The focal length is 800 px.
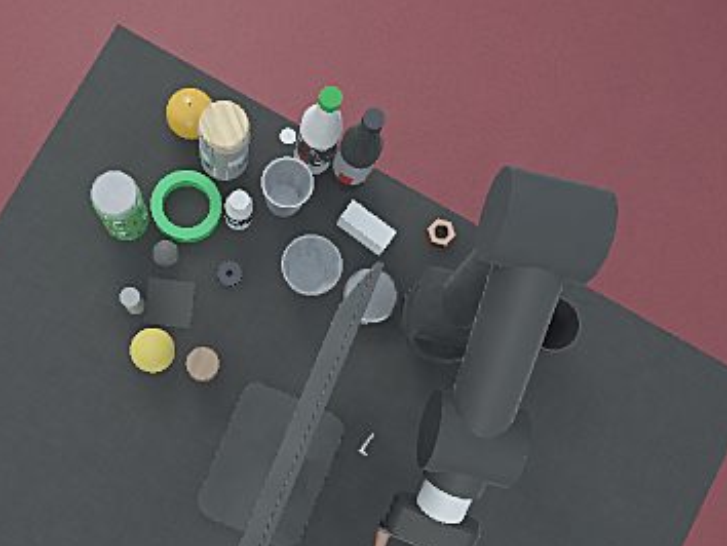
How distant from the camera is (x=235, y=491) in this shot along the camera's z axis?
1.184 m

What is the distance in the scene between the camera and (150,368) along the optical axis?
1160mm

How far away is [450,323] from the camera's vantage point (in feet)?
3.797

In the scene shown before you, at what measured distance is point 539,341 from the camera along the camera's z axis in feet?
3.187

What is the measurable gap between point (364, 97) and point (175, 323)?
1058 millimetres

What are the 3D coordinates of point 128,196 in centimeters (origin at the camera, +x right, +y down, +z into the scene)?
(-33.1, -10.8, 111.1)

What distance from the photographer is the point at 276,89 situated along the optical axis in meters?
2.066

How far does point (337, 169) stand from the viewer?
125.2cm

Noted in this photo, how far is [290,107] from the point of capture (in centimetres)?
206.3

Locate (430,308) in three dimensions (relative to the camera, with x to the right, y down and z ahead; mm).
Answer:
(91, 52, 1150)

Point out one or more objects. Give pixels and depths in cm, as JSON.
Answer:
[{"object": "jar", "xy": [120, 206], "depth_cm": 110.6}, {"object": "ball", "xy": [152, 349], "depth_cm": 115.0}, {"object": "cup", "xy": [286, 185], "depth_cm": 129.8}]

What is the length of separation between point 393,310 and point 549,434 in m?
0.318

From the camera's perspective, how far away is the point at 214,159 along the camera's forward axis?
3.904 ft

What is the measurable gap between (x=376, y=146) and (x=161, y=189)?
13.53 inches
